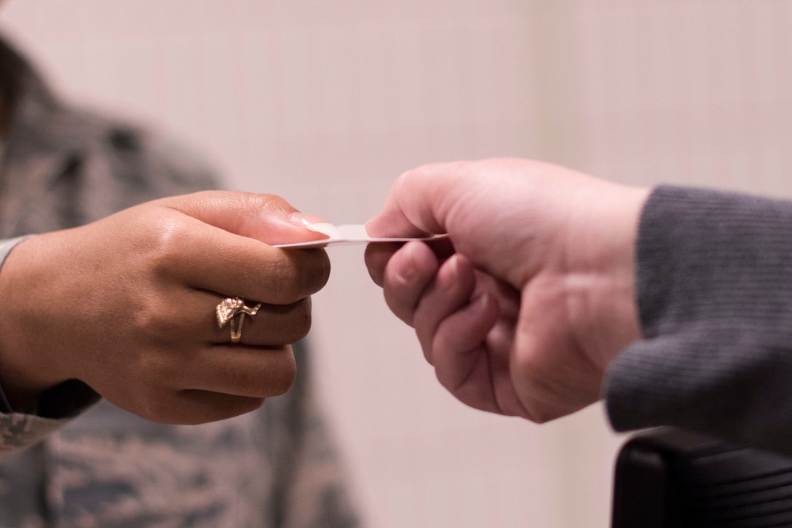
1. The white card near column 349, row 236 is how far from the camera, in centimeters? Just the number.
46.2
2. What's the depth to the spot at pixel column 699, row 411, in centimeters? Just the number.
39.2
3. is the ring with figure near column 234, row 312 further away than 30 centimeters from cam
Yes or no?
Yes.
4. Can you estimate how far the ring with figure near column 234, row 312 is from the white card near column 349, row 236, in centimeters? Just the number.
6.0
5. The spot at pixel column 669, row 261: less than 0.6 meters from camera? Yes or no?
Yes.
